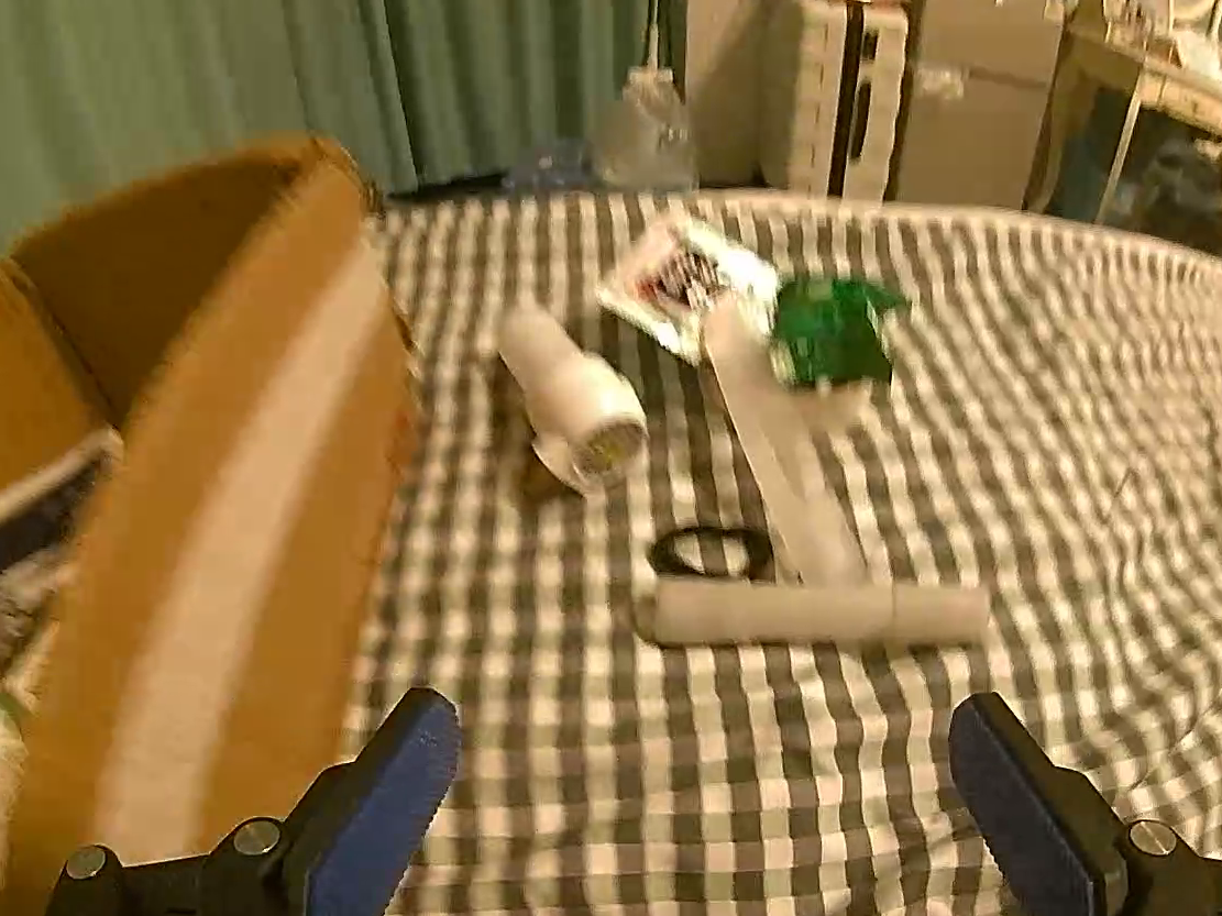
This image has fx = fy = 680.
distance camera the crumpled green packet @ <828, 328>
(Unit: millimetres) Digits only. 278
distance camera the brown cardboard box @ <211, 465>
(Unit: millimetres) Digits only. 132
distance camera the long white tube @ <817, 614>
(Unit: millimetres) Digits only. 238
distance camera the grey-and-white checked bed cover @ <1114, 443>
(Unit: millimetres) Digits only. 310
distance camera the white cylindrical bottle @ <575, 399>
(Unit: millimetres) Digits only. 262
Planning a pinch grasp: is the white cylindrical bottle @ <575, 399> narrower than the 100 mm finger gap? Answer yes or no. yes
